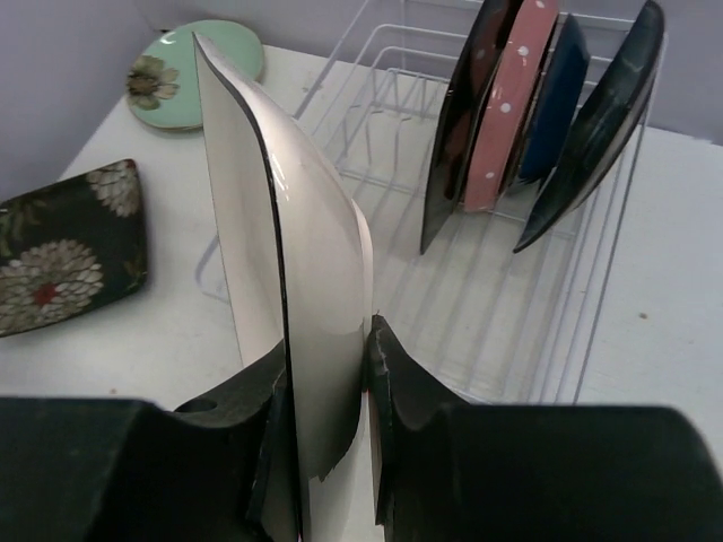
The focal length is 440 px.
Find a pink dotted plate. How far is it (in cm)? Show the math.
Location: (514, 102)
Endpoints: (489, 98), (525, 110)
Size in the image = √((525 - 489)² + (110 - 98)²) = 38 px
Physical size ≈ 2.9 cm
Depth = focal length × physical size / size in the image = 440 × 2.9 / 38 = 33.6 cm
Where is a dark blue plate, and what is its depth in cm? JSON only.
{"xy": [562, 96], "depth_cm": 35.4}
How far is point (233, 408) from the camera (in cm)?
7.2
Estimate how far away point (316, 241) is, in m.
0.10
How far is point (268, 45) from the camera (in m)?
0.63
